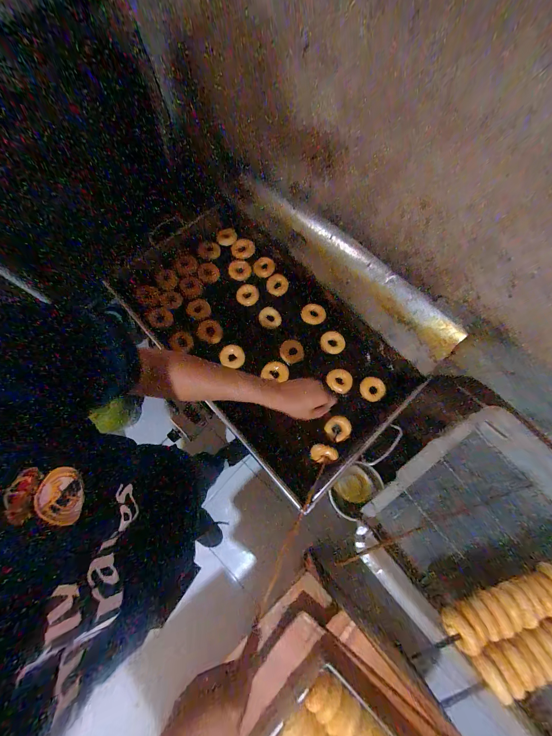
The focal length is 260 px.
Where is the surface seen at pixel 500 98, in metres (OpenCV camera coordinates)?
(0.349, -0.420, 0.412)

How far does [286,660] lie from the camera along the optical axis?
1.919 ft

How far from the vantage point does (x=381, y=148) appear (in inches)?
20.34

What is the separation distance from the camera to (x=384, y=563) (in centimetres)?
63.7

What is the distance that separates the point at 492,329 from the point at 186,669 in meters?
1.073

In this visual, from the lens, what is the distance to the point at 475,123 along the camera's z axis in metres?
0.443

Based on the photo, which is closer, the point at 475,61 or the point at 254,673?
the point at 475,61

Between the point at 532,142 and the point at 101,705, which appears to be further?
the point at 101,705

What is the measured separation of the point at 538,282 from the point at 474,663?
79.5 cm

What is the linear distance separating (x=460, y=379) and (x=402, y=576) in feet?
1.666

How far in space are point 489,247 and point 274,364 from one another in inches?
22.04

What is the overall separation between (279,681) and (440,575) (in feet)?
1.402

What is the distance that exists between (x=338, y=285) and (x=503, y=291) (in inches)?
15.42

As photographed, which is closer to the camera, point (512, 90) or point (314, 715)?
point (512, 90)

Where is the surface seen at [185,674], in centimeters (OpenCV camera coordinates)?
(-20.5, 69.3, 59.8)

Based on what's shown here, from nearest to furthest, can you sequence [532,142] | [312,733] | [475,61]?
[475,61]
[532,142]
[312,733]

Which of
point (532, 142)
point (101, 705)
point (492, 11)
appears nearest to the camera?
point (492, 11)

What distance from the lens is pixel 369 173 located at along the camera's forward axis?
22.51 inches

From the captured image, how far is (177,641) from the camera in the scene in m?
0.638

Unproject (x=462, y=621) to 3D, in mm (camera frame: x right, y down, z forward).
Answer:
(398, 540, 565)

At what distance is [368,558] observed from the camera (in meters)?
0.590

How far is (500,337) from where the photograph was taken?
0.651 m

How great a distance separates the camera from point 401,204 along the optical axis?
0.608 metres
